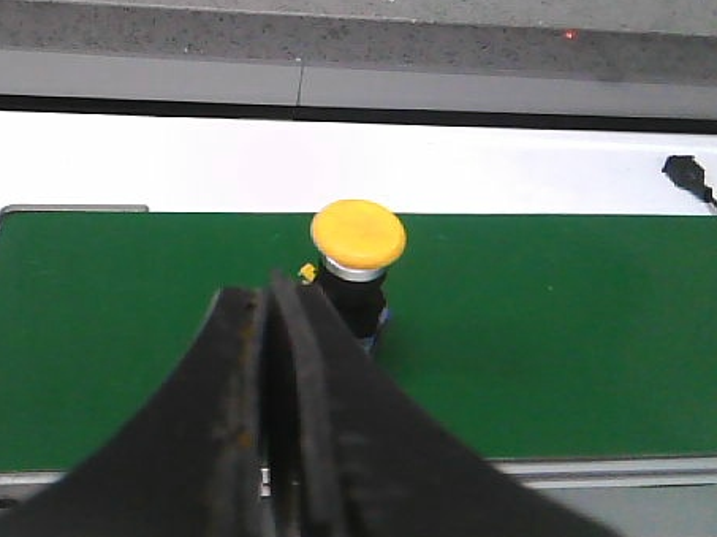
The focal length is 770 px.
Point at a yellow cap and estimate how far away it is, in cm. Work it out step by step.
Position in the image: (360, 233)
Endpoints: (312, 234), (405, 234)
Size in the image = 405 - 312 = 93 px
Physical size ≈ 3.8 cm
Distance from the camera = focal length × physical size / size in the image = 770 × 3.8 / 93 = 31.5 cm
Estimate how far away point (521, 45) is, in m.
0.58
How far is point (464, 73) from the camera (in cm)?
60.0
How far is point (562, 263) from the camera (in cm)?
41.3
